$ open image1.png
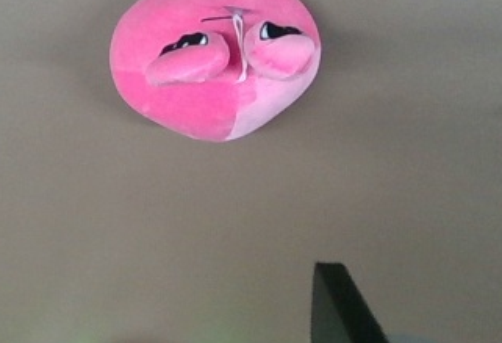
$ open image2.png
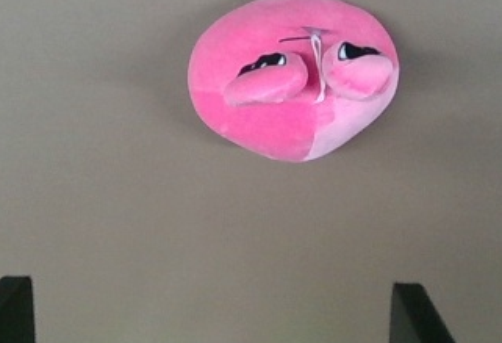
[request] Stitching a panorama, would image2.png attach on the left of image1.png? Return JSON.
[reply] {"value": "yes"}
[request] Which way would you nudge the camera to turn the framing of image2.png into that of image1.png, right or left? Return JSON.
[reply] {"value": "right"}
